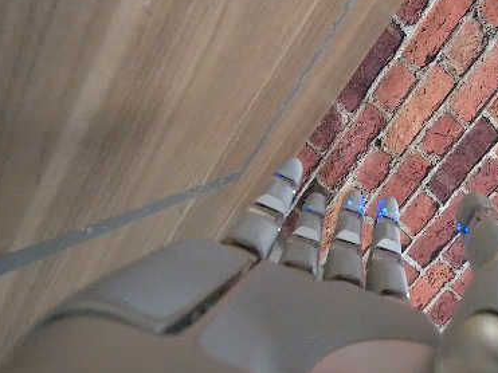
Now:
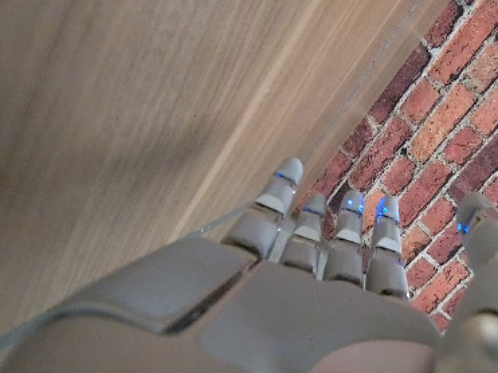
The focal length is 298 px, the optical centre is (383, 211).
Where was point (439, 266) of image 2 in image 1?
[421, 268]
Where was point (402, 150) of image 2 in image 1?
[376, 142]
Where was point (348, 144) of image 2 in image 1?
[315, 135]
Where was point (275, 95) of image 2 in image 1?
[170, 20]
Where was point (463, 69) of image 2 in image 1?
[440, 49]
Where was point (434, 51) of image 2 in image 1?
[408, 30]
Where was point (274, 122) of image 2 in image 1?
[183, 72]
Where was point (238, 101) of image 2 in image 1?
[77, 0]
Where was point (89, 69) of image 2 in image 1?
out of view
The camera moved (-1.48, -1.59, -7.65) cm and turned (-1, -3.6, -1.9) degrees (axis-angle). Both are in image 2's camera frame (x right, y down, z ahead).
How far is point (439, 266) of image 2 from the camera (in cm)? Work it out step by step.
Match in image 1: (421, 268)
Lens distortion: small
Corrected for the turn = (421, 268) rotated by (1, 3.6, 1.9) degrees = (438, 265)
Shift in x = 438 - 439 = -1 px, too small to triangulate
Depth by eye ~ 80.7 cm
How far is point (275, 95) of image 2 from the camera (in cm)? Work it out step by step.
Match in image 1: (170, 20)
Lens distortion: small, but non-square pixels can throw off triangulation
Depth by eye ~ 24.6 cm
